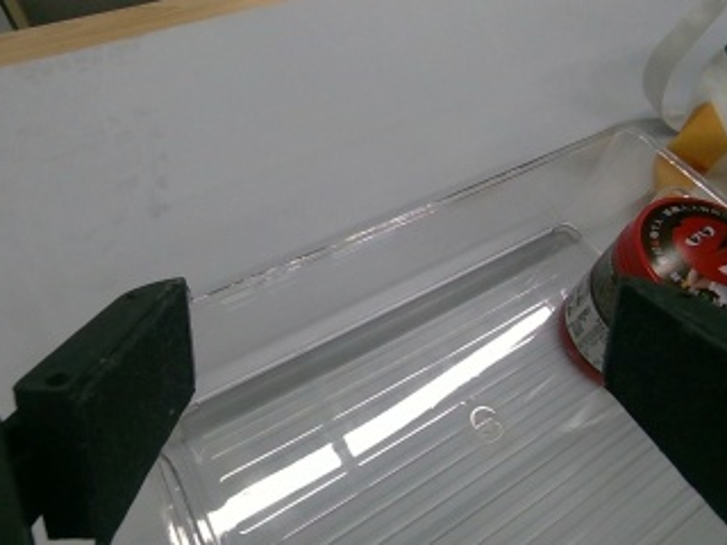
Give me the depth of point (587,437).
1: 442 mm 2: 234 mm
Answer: 2
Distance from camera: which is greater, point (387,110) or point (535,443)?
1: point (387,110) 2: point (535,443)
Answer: 1
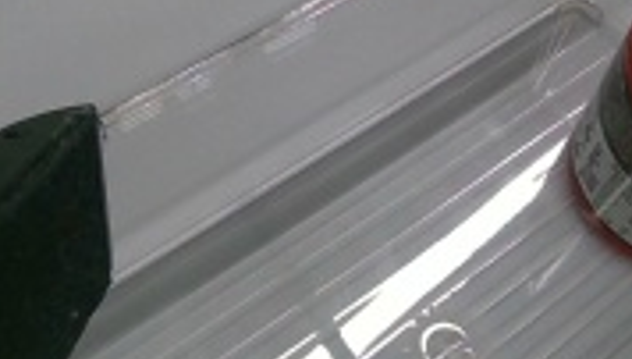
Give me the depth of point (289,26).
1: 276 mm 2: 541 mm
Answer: 1
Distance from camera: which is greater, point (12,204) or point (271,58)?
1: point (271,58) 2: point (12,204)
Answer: 1
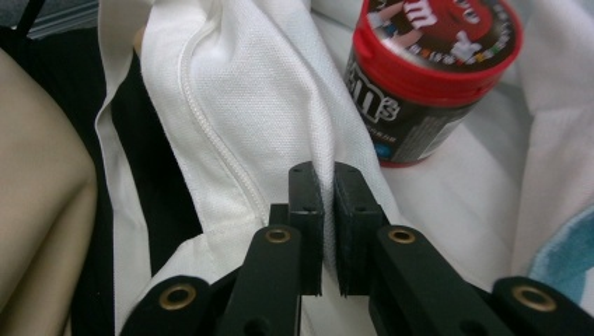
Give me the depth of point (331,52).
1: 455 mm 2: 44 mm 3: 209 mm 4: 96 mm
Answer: 3
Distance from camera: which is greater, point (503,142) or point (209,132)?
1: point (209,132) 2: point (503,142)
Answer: 2
